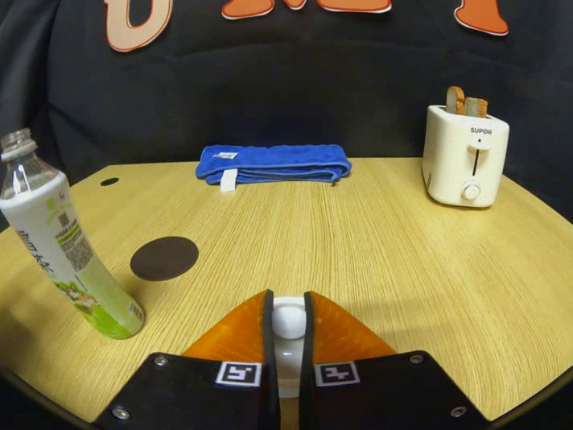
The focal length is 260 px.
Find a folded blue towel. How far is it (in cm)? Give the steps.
Location: (274, 163)
Edge pixels: (196, 168), (351, 167)
Size in pixels = sqrt((351 - 196)^2 + (168 - 167)^2) = 155 px
Physical size: about 35.0 cm
Distance = focal length * physical size / size in pixels = 260 * 35.0 / 155 = 58.7 cm
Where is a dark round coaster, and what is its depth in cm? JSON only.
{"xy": [164, 257], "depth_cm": 29.1}
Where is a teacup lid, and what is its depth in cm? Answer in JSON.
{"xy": [289, 320], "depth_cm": 12.1}
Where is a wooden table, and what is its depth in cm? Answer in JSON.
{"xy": [452, 271], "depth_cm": 22.7}
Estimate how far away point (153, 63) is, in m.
0.54
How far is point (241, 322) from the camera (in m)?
0.10
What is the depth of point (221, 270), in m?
0.27
